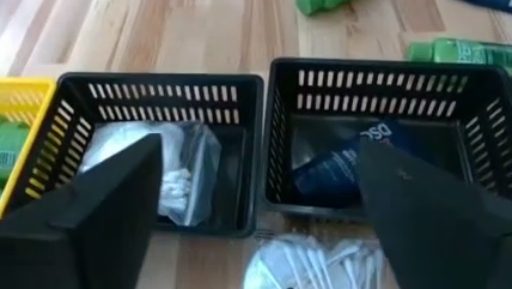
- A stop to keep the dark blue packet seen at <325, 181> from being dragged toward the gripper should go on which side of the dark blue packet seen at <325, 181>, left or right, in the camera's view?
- Left.
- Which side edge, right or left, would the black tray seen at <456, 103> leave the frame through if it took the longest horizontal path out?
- Left.
